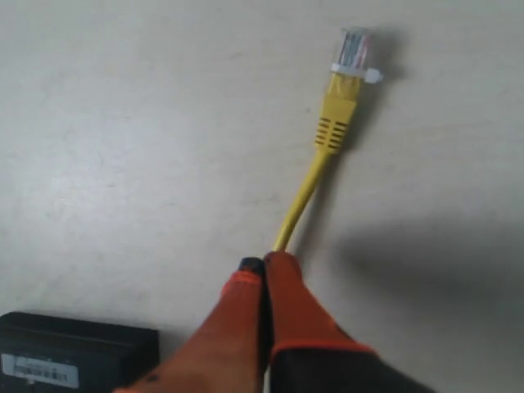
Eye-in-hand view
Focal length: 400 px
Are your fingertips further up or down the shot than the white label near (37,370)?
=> up
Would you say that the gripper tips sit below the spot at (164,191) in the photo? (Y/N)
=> Y
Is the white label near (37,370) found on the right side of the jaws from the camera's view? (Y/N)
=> N
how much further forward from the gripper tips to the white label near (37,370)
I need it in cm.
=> 2.3 centimeters
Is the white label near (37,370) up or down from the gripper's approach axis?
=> down
